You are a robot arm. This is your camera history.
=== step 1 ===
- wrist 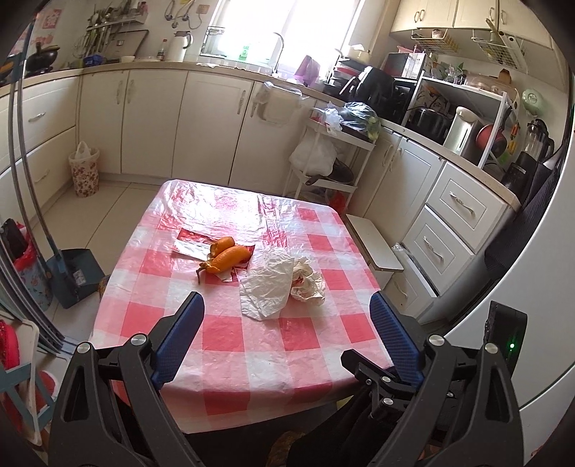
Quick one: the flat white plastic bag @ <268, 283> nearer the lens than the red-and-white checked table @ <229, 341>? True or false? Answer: False
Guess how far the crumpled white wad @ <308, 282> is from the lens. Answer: Somewhere near 13 inches.
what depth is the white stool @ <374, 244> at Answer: 37 inches, roughly.
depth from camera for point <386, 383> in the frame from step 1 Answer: The camera is 5 inches from point <386, 383> in the frame from step 1.
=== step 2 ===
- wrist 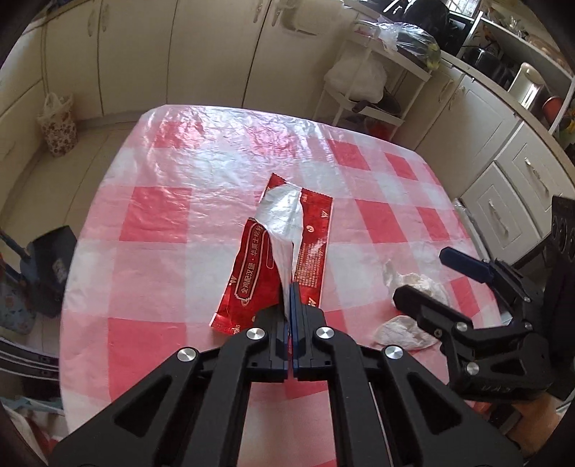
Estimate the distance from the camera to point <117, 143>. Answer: That's 29 inches.
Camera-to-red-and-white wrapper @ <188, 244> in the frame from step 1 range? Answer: Approximately 15 inches.
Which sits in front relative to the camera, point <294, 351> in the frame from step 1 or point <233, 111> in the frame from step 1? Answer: Closer: point <294, 351> in the frame from step 1
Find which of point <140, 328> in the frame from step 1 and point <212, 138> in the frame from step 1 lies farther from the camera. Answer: Point <212, 138> in the frame from step 1 sits farther back.
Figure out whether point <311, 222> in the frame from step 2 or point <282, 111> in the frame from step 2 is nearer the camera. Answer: Point <311, 222> in the frame from step 2 sits closer.
